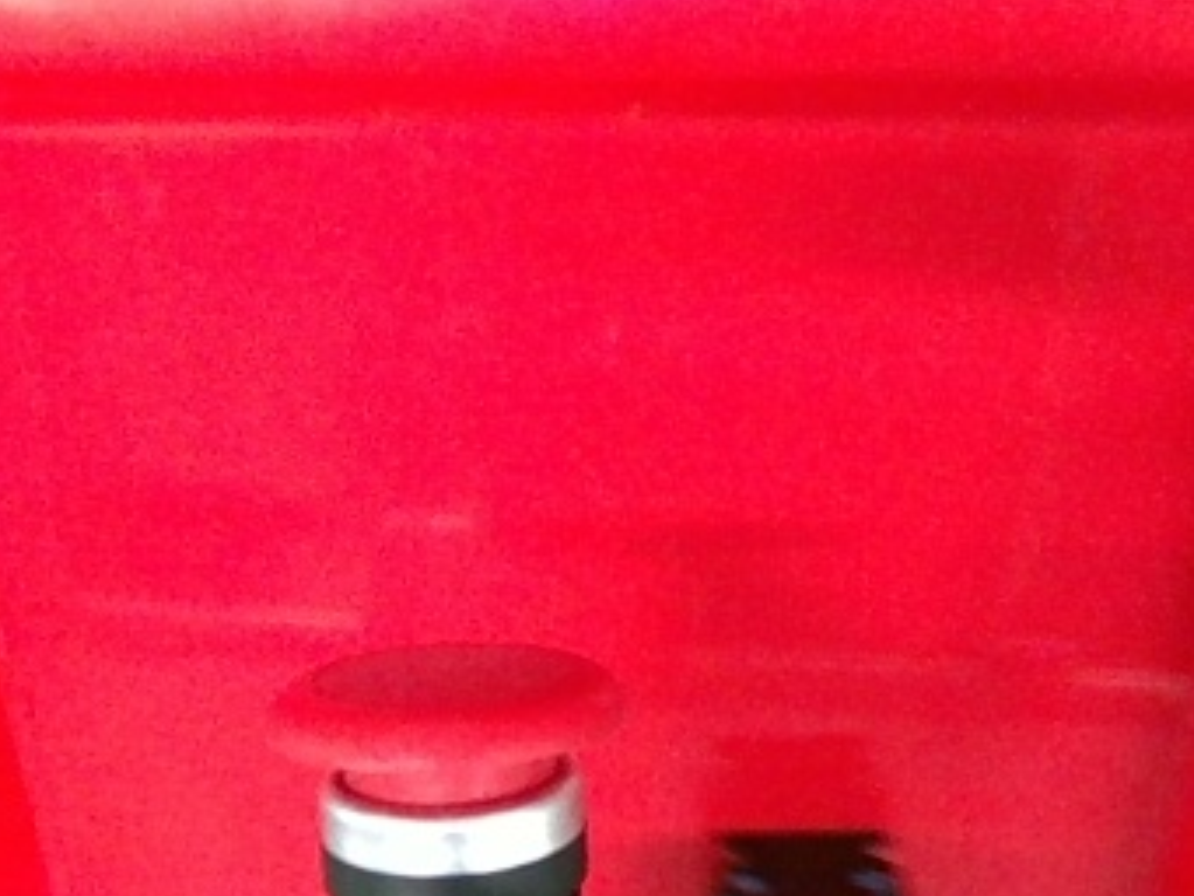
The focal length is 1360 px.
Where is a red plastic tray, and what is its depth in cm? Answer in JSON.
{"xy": [1024, 383], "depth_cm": 21.3}
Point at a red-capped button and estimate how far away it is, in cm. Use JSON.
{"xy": [442, 722], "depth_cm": 14.2}
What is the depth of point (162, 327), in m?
0.215
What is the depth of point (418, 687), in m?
0.150
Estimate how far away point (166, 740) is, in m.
0.256
